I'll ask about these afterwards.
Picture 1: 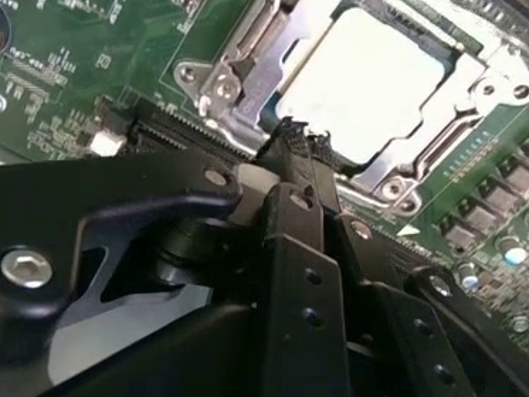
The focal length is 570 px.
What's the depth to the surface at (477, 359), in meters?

0.103

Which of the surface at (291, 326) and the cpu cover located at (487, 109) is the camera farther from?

cpu cover located at (487, 109)

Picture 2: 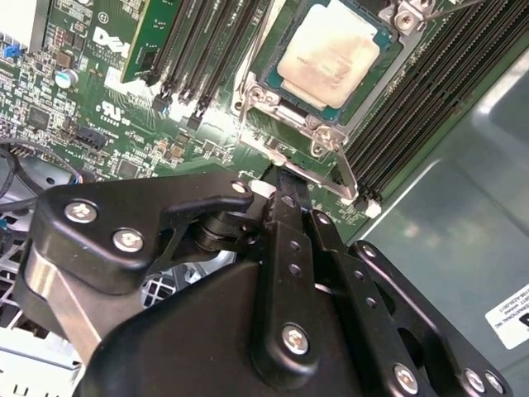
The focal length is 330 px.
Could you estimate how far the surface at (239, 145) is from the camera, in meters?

0.205

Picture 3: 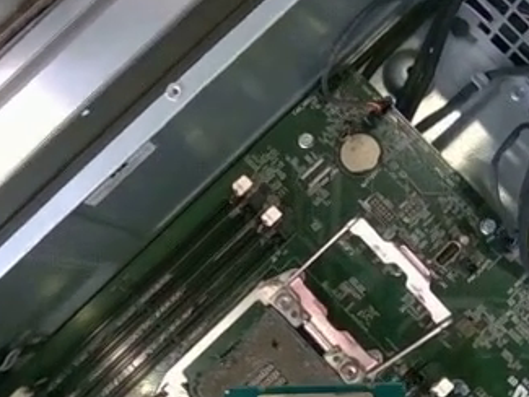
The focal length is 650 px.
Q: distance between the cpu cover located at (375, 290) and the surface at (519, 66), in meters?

0.136

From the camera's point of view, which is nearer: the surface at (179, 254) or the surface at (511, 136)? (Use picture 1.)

surface at (179, 254)

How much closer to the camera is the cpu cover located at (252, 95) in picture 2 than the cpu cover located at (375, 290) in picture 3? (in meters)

0.137

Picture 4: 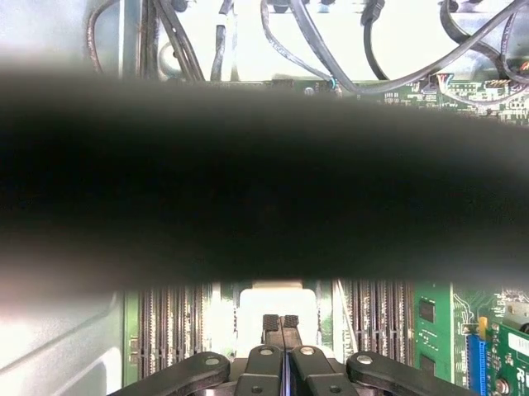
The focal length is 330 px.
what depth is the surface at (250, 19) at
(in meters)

0.217

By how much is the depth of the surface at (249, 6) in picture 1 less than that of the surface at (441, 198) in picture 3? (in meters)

0.155

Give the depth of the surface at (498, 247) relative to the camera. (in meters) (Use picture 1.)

0.220

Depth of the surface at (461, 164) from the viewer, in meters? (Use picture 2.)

0.184

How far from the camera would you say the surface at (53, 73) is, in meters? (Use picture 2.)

0.182

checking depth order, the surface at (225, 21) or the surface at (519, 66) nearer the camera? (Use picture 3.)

surface at (225, 21)

